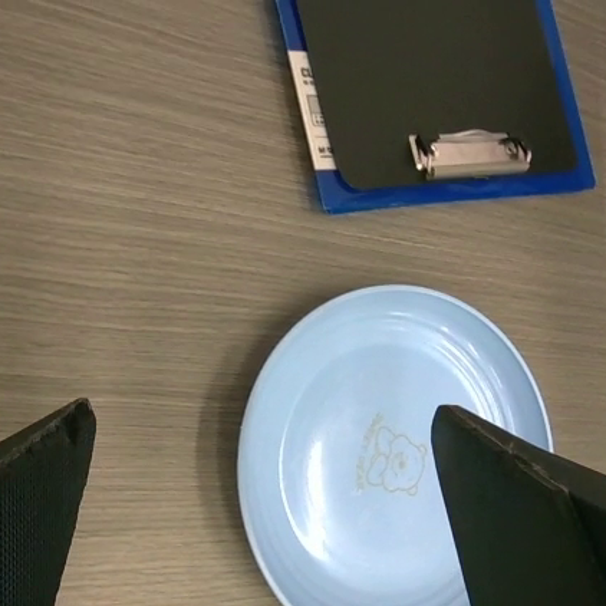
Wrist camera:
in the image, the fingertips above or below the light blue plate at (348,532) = above
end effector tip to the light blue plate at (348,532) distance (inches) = 7
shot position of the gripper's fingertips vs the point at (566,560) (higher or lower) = higher
